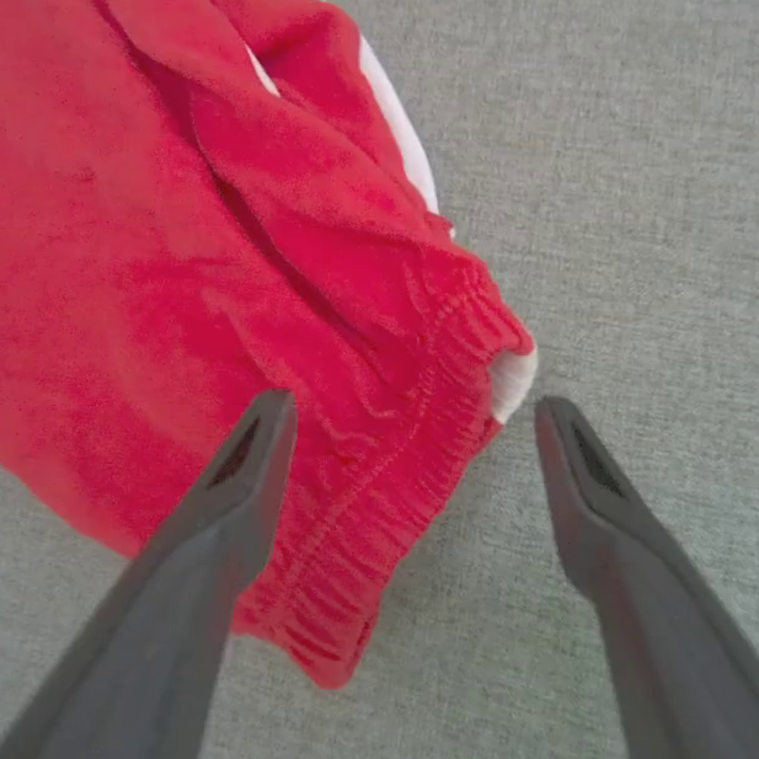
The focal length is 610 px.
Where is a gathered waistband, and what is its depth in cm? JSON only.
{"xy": [393, 466], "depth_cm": 12.3}
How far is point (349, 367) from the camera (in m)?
0.131
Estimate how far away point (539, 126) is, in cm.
15.6
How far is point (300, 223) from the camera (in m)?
0.132
